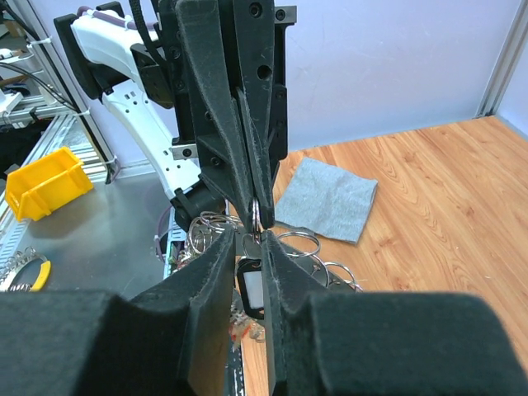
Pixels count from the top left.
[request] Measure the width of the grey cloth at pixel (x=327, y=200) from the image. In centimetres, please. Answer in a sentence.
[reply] The breadth of the grey cloth at pixel (x=327, y=200) is about 17.3 cm.
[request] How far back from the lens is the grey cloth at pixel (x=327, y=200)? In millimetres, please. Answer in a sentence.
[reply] From the lens, the grey cloth at pixel (x=327, y=200) is about 646 mm away.
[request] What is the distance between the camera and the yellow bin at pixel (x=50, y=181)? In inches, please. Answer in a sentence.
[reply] The yellow bin at pixel (x=50, y=181) appears at a camera distance of 28.0 in.
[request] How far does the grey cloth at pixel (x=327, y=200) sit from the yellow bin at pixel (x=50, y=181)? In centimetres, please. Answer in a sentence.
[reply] Measured point to point, the yellow bin at pixel (x=50, y=181) and the grey cloth at pixel (x=327, y=200) are 60.7 cm apart.
